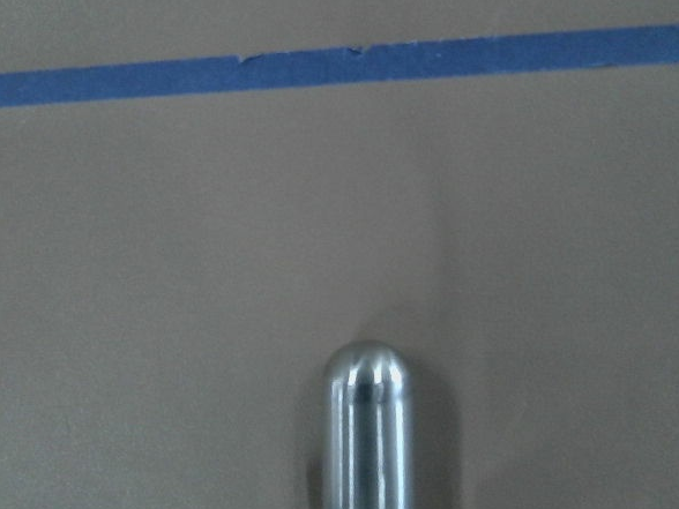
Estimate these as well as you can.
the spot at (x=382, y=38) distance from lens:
147 mm
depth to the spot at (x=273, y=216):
154 mm
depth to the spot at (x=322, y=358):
157 mm
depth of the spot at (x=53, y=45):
155 mm
